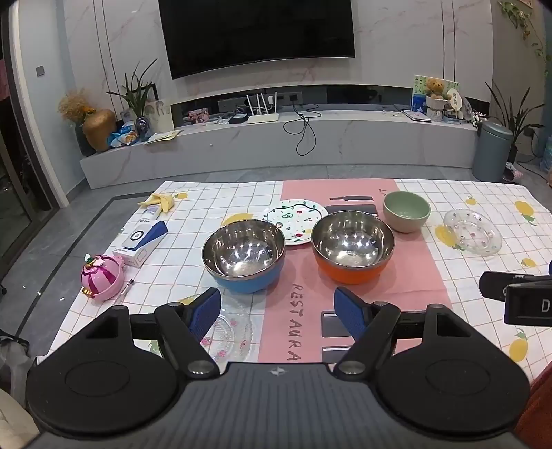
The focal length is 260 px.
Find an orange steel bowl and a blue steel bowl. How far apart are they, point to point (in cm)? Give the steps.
Orange steel bowl: at (353, 247), depth ≈ 40.2 cm
Blue steel bowl: at (245, 259), depth ≈ 40.1 cm
Gap across the image ≈ 17.3 cm
Depth gap = 40.2 - 40.1 = 0.1 cm
Straight-line distance = sqrt(gap across the image^2 + depth gap^2) = sqrt(17.3^2 + 0.1^2) = 17.3 cm
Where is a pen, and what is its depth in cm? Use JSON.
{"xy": [125, 288], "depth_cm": 40.7}
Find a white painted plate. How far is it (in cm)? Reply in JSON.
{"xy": [295, 221], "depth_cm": 51.1}
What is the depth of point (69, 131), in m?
1.594
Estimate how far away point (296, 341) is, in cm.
32.0
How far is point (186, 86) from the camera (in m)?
1.548
